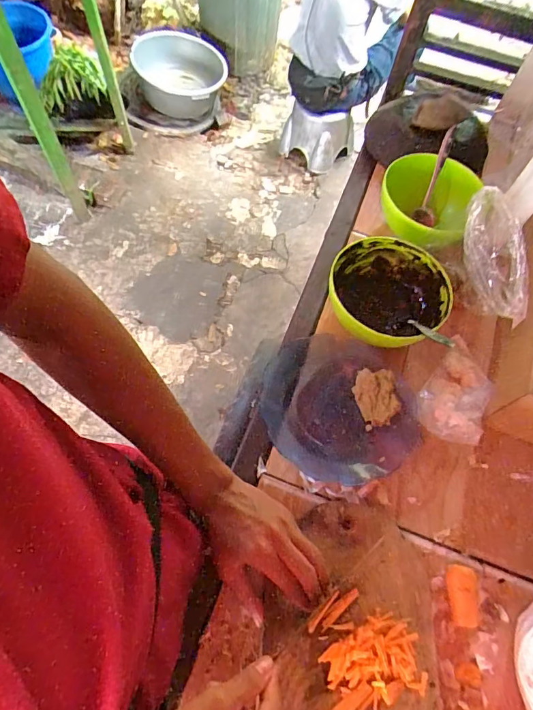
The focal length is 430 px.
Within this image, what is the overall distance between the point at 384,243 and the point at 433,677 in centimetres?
48.6

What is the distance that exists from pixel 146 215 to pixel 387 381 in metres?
1.522

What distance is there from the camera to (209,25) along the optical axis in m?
2.331

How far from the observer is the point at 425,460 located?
0.521 meters

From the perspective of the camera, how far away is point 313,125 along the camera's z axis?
189.1cm

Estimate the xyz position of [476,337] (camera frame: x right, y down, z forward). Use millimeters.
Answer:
(306, -25, 633)

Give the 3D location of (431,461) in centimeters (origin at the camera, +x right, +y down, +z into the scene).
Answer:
(19.9, 12.8, 52.2)

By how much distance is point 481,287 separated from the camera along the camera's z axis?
0.530 m

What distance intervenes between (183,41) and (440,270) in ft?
6.983

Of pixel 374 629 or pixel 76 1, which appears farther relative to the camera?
pixel 76 1

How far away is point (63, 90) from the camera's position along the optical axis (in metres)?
1.698

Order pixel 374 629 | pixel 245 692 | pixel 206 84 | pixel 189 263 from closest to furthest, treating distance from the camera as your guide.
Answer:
pixel 245 692 < pixel 374 629 < pixel 189 263 < pixel 206 84

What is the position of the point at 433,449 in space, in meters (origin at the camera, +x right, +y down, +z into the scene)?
(0.203, 0.115, 0.526)

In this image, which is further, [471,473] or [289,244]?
[289,244]

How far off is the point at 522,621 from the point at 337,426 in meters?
0.273

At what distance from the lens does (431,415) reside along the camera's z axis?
535 millimetres

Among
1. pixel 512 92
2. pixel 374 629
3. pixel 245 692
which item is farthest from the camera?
pixel 512 92

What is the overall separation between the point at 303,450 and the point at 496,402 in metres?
0.237

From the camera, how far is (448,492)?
0.510m

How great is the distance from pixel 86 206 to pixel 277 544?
1697 millimetres

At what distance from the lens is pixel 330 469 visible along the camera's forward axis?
1.594ft

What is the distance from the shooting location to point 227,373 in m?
1.482

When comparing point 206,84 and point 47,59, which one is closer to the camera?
point 47,59
